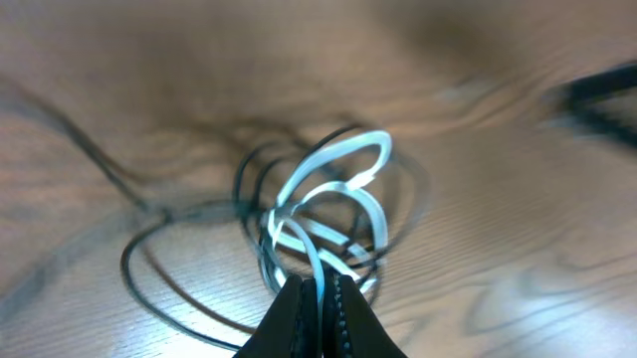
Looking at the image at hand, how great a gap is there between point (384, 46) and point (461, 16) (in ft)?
0.412

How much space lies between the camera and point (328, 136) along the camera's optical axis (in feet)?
1.018

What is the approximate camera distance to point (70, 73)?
23.7cm

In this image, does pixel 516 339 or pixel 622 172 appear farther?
pixel 622 172

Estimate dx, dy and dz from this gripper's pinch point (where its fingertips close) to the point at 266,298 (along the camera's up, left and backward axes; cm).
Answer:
(-6.9, 4.6, -18.1)

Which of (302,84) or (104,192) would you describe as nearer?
(104,192)

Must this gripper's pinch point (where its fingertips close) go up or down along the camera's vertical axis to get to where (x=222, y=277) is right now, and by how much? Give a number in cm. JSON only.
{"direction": "down", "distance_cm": 4.7}

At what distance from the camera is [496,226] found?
38.1 cm

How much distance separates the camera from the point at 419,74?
1.174ft

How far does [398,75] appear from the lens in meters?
0.347

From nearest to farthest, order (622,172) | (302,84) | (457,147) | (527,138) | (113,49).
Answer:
(113,49) → (302,84) → (457,147) → (527,138) → (622,172)

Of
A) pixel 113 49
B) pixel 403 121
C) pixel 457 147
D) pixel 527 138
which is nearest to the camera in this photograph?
pixel 113 49

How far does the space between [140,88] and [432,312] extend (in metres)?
0.346

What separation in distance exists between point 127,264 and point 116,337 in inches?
2.09

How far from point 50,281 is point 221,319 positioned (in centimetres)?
12.2

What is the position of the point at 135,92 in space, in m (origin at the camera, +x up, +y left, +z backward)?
(0.068, 0.146, -0.252)

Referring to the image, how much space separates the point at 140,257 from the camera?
9.61 inches

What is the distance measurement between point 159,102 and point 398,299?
28.4cm

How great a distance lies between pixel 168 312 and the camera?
248mm

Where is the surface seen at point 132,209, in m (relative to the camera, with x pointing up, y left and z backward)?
(-0.023, 0.143, -0.245)

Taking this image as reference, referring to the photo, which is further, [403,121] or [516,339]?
[516,339]

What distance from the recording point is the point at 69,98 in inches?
9.27

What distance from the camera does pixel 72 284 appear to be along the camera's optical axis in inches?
8.94

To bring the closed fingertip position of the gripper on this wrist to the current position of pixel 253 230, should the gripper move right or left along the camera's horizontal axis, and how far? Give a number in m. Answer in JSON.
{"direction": "left", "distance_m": 0.057}

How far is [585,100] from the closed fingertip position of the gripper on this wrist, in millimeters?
159

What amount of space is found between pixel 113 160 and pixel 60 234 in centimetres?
6.2

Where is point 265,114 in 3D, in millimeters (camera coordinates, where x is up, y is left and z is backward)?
(58, 50, -289)
